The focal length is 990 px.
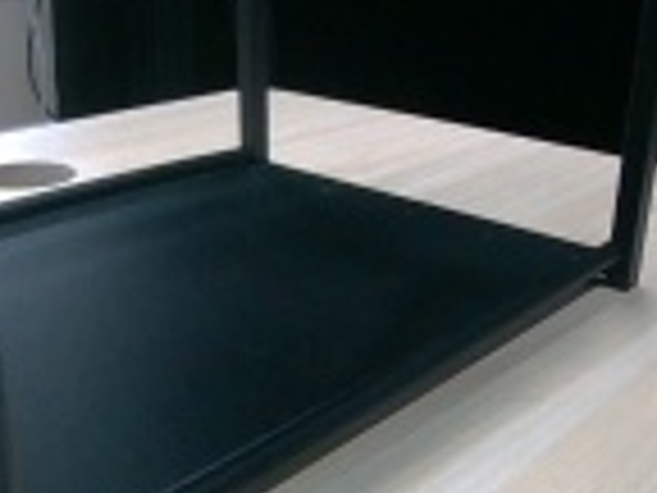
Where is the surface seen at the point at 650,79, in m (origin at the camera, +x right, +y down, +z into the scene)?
(0.107, -0.055, 0.324)

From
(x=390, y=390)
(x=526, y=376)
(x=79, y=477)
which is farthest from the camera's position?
(x=526, y=376)

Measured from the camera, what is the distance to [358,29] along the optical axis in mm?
1406

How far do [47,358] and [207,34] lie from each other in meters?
1.31

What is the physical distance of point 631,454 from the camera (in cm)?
25.7

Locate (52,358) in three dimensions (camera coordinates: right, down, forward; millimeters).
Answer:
(-77, 32, 285)

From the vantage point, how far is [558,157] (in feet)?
1.77

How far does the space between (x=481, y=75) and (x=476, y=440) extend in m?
1.08

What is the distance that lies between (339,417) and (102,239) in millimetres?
157

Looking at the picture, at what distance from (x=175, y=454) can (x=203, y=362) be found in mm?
46

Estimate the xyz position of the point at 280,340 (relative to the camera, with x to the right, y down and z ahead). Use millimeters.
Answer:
(-14, 28, 297)

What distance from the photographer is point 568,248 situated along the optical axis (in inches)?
14.45

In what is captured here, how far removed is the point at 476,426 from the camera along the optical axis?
0.27 metres

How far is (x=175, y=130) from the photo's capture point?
0.60m

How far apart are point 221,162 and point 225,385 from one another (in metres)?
0.20

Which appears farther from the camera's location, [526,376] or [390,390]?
[526,376]

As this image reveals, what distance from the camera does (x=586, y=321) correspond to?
33.5 centimetres

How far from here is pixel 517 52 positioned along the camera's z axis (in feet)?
4.12

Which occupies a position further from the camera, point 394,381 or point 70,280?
point 70,280

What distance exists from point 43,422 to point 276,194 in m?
0.20

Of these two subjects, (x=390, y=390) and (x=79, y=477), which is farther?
(x=390, y=390)

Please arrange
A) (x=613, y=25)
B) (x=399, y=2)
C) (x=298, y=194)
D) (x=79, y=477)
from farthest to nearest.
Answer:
(x=399, y=2)
(x=613, y=25)
(x=298, y=194)
(x=79, y=477)

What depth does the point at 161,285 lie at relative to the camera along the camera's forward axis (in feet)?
1.09
